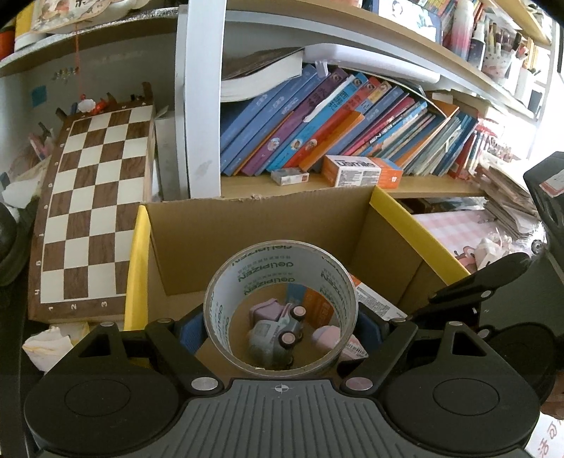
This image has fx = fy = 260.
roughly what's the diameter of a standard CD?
A standard CD is 12 cm across.

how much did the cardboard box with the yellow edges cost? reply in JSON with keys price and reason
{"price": null, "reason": "can't tell the price from a photo"}

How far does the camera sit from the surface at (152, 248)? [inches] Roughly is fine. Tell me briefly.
Around 8 in.

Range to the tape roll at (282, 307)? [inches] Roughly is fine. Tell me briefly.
Somewhere near 9 in.

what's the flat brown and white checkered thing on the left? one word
Chessboard

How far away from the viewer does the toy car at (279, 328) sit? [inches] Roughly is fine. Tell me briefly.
8 in, roughly.

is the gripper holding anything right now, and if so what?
Yes, it's holding a white ring that looks like a roll of tape.

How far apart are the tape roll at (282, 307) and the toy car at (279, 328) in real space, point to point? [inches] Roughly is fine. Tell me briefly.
Estimated: 1 in.

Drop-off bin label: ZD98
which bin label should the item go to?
It should go to bin ZD98.

